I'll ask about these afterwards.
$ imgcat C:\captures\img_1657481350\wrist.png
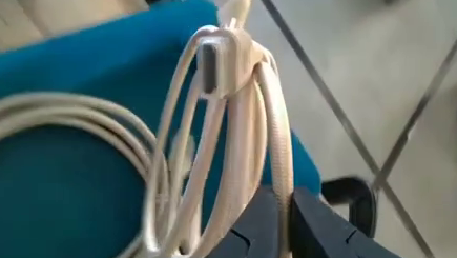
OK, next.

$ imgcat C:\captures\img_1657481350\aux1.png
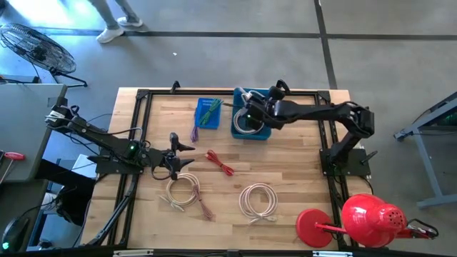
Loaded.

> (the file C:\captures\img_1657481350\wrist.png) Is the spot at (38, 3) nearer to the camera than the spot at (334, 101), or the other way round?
spot at (38, 3)
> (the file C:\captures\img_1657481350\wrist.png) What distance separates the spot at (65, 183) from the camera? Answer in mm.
232
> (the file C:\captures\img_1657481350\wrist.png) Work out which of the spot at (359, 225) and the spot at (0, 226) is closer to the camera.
spot at (0, 226)
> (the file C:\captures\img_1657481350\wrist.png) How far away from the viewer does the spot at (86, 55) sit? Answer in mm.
232
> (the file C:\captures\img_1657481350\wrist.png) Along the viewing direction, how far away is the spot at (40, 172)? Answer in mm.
226
